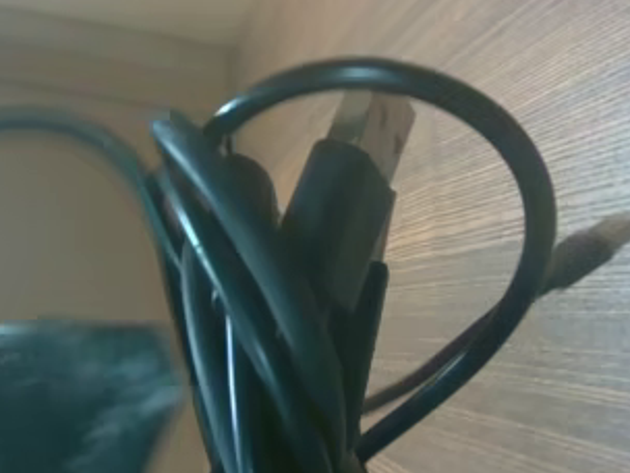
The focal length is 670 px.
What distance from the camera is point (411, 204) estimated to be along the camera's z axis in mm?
407

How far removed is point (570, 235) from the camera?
0.886 feet

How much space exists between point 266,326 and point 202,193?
20 mm

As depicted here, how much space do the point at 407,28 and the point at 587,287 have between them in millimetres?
233

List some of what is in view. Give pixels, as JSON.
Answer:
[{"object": "cables", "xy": [270, 332]}, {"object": "larger flat plug", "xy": [363, 135]}]

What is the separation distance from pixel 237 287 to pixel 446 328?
0.289 metres

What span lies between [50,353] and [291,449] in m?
0.102

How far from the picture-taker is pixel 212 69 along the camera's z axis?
100.1cm

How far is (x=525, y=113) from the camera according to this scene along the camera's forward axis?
305 millimetres

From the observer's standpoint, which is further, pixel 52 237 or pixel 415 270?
pixel 52 237

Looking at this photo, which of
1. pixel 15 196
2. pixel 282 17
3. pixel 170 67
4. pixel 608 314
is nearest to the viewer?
pixel 608 314

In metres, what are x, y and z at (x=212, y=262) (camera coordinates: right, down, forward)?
(-0.013, 0.003, 0.082)

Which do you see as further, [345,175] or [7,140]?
[7,140]

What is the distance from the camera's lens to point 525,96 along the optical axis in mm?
306

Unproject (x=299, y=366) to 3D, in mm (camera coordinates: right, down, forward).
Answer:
(-2, 15, 77)

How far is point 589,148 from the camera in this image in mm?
263

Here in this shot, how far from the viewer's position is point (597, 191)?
0.258 meters

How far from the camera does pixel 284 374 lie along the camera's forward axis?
7.6 cm
